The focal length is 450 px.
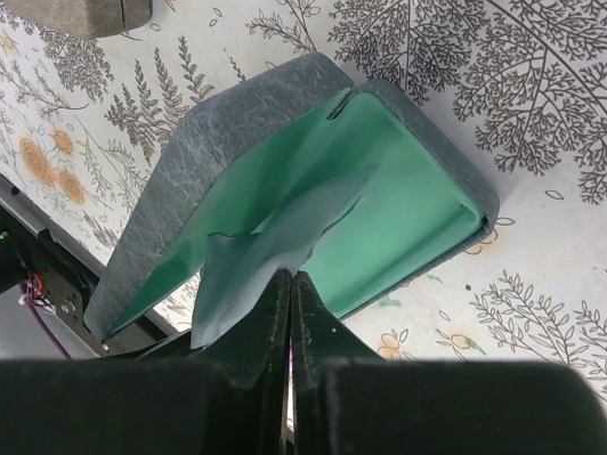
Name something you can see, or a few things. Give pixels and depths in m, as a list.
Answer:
- pouch (410, 201): 0.172 m

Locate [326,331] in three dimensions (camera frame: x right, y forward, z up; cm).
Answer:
(0.5, 9.1, -2.1)

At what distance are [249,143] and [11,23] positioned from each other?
0.828 ft

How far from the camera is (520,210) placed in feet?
0.513

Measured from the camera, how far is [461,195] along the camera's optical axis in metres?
0.148

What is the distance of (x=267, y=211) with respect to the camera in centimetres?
20.2

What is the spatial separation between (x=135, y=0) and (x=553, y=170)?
178 mm

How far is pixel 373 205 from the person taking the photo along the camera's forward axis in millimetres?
182

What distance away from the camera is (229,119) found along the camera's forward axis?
10.4 cm

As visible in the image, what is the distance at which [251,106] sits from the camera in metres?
0.109

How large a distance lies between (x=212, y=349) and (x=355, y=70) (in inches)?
4.67

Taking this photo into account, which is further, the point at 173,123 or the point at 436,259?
the point at 173,123

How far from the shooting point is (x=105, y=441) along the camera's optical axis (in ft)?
0.097

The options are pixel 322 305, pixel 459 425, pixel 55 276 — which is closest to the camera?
pixel 459 425

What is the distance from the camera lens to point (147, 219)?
0.129m

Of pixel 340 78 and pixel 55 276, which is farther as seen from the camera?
pixel 55 276

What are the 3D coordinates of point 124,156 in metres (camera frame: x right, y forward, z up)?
(-0.109, 0.269, 0.043)

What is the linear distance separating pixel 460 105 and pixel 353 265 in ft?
0.279
